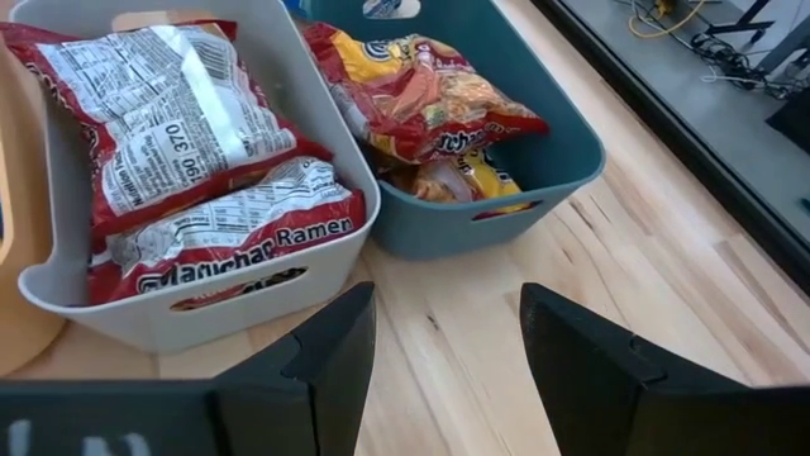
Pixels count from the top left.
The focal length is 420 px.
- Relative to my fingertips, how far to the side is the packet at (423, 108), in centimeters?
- left 0.5 cm
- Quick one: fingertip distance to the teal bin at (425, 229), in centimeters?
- 11.9 cm
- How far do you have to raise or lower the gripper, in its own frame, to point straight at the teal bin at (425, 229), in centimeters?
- down 2.3 cm
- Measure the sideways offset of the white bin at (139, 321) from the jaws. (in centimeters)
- left 12.3 cm
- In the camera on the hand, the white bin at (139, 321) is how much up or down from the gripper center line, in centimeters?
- down 3.8 cm
